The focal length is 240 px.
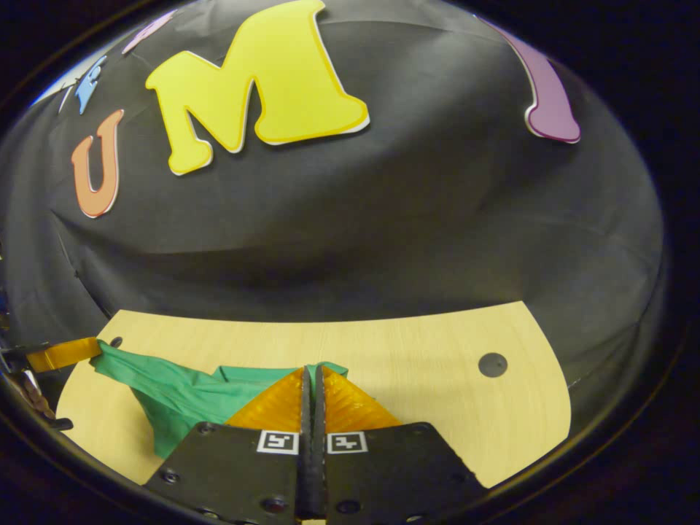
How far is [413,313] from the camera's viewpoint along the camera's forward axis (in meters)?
0.45

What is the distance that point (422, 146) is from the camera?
0.803 feet

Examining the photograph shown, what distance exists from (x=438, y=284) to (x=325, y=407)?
0.35m

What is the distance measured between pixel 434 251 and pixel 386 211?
0.355ft

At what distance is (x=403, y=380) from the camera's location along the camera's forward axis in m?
0.30

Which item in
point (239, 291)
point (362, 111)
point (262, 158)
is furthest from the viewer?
point (239, 291)

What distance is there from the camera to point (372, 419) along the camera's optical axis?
3.06 inches

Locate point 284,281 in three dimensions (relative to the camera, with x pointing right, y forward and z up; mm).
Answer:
(-120, 417, -39)

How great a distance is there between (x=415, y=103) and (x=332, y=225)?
0.23 metres

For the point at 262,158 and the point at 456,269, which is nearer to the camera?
the point at 262,158

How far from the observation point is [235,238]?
0.36m

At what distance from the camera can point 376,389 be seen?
0.956 ft

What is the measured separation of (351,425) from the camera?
0.240 ft

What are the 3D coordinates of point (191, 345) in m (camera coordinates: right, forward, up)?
(-0.319, 0.368, -0.195)

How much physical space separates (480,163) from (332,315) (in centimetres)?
40.9

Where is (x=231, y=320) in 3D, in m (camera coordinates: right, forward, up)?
(-0.295, 0.517, -0.168)

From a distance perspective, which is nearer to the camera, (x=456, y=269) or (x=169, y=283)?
(x=456, y=269)

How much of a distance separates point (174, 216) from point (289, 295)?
0.949 ft

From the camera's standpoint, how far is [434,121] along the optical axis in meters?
0.22

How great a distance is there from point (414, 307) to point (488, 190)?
0.904 feet

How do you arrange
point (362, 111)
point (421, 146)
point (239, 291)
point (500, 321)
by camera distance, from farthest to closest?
1. point (239, 291)
2. point (500, 321)
3. point (421, 146)
4. point (362, 111)

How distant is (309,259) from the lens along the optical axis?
1.251 ft
